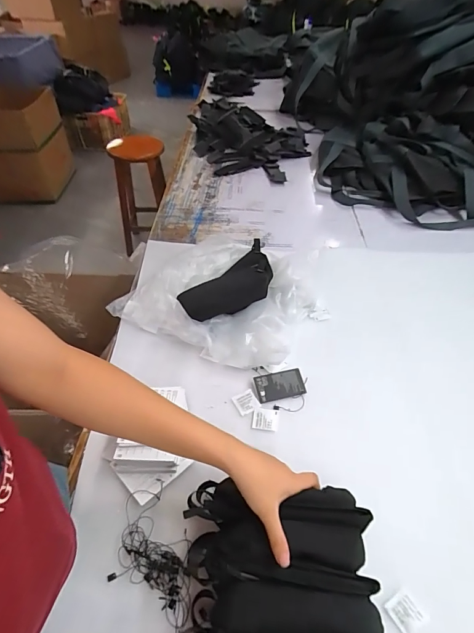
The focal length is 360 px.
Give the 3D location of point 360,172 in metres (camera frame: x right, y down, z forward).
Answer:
(0.426, -0.495, 1.242)

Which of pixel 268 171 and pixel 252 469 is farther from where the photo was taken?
pixel 268 171

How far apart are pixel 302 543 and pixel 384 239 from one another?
3.035 feet

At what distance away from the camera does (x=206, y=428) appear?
404 mm

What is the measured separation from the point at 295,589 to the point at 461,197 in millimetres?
1202

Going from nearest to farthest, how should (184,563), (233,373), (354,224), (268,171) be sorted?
(184,563)
(233,373)
(354,224)
(268,171)

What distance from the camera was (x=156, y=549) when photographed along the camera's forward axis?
467 millimetres

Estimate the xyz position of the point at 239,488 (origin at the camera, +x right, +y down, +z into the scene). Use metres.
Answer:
(0.003, 0.192, 0.399)

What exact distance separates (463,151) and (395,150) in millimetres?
220

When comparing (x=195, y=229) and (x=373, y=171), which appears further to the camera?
(x=373, y=171)

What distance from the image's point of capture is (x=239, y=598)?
38.7 centimetres

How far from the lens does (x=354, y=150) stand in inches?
52.30

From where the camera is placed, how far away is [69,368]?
0.36 m

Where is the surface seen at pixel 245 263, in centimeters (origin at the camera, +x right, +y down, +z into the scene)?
(2.0, -11.9, 80.3)

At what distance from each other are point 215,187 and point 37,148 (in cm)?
182.0

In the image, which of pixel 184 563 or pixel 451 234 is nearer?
pixel 184 563

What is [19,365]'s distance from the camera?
314 millimetres

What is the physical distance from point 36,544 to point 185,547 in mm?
230

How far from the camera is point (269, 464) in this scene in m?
0.42

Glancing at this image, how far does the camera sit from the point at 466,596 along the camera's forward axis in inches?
18.92

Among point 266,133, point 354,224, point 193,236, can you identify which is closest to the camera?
point 193,236

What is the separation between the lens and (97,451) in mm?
568

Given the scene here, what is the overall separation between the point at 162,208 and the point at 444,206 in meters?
0.90
